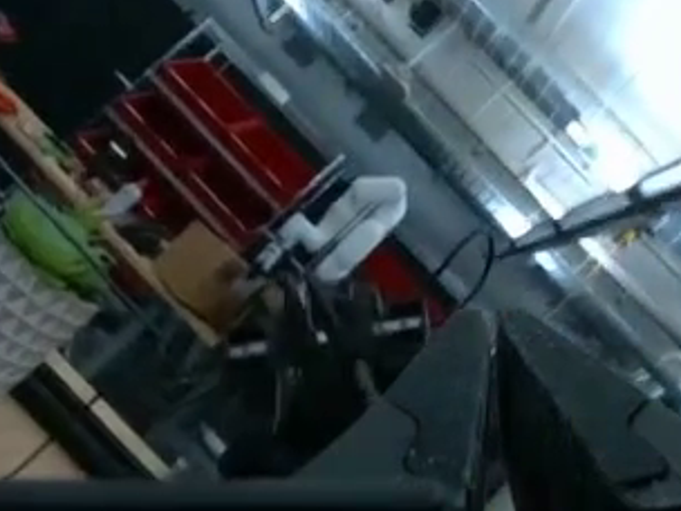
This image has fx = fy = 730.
In this photo, of the spot at pixel (570, 404) and the spot at pixel (303, 137), the more distant one is the spot at pixel (303, 137).
In the real scene, the spot at pixel (520, 422) and the spot at pixel (646, 279) are separated by 16.6 feet, point to point.
From where the picture was taken, the spot at pixel (12, 355) is about 2.2 feet away.
